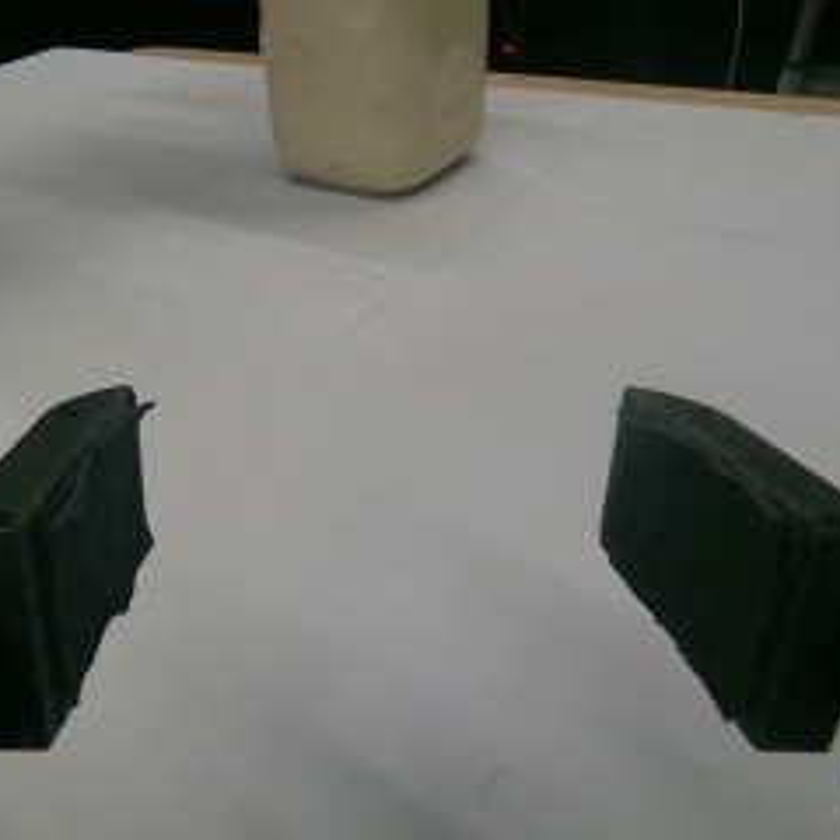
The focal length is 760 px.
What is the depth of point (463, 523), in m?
0.181
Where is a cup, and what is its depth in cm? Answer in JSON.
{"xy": [376, 96], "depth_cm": 30.3}
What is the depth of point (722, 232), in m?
0.282
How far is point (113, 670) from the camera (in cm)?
15.8
